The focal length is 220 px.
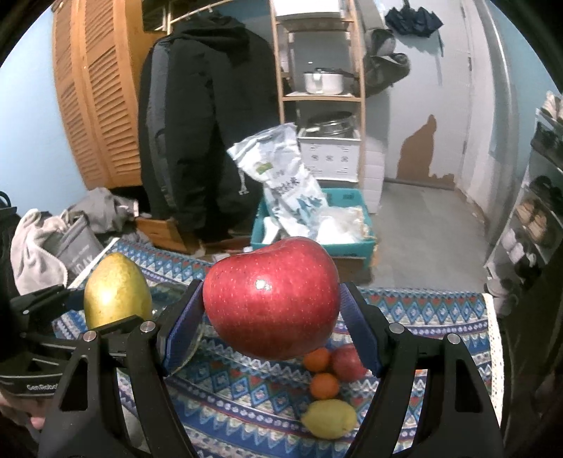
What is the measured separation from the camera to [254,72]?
66.5cm

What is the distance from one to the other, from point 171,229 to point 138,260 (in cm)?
43.4

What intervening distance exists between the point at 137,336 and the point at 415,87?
5.520 feet

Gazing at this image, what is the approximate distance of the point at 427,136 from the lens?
116.8 centimetres

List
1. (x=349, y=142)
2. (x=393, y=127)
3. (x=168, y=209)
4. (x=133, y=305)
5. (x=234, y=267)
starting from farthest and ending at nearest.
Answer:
(x=393, y=127)
(x=168, y=209)
(x=349, y=142)
(x=133, y=305)
(x=234, y=267)

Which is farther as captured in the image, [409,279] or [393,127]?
[393,127]

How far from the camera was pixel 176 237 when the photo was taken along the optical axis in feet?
3.293

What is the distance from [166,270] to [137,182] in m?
0.577

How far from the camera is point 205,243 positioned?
3.316 feet

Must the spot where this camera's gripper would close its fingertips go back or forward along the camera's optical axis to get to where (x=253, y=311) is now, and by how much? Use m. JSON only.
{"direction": "back", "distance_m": 0.047}

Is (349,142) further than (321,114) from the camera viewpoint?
No

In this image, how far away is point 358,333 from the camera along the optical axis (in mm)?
78

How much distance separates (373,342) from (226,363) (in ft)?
1.105

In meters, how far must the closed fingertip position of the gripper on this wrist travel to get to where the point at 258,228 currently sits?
0.531

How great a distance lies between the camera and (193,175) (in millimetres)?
638

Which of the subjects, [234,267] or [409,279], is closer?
[234,267]

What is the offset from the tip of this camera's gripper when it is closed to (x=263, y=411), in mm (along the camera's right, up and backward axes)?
(-15, -256, -127)

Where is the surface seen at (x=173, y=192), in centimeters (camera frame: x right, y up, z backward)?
(-32.4, 11.8, -65.9)

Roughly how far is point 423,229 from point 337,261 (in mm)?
833

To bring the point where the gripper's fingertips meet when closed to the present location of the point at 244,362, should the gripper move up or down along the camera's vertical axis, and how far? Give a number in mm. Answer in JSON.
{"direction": "down", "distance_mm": 196}

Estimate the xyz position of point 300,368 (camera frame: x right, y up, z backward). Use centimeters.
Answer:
(4.9, -24.2, -31.6)

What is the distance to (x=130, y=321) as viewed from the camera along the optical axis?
0.380 ft

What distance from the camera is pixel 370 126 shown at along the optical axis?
89.0cm

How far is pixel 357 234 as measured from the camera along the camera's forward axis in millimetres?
565

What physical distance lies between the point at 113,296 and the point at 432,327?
0.496 m

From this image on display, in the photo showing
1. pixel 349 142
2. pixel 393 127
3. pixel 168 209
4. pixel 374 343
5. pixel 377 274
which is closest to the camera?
pixel 374 343

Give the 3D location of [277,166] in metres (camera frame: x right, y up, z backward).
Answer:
(0.017, 0.181, -0.629)
